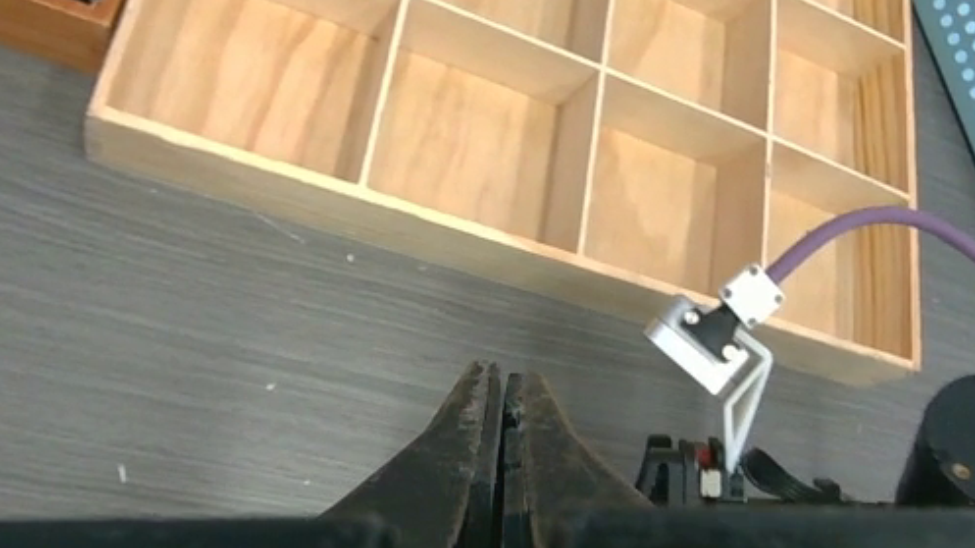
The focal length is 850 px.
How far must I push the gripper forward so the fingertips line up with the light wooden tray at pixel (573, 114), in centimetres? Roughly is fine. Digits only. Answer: 28
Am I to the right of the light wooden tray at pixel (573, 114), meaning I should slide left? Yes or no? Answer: No.
